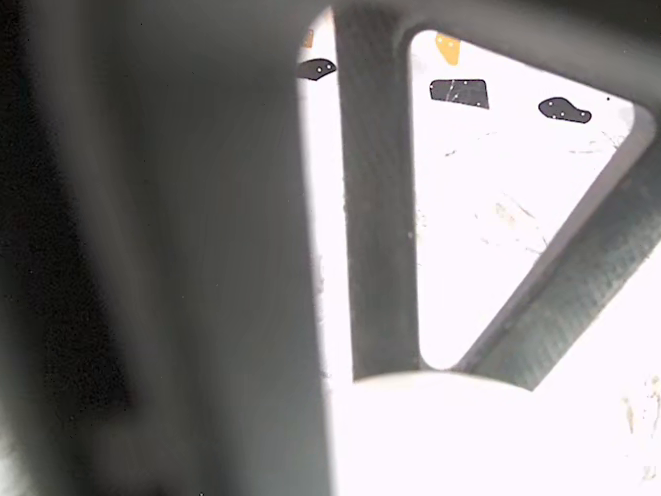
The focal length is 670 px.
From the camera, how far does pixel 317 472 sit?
4.1cm

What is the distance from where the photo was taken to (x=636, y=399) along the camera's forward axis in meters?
0.327

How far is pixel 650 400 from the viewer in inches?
12.81

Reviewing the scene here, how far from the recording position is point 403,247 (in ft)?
0.330

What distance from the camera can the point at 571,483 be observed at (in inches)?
3.02
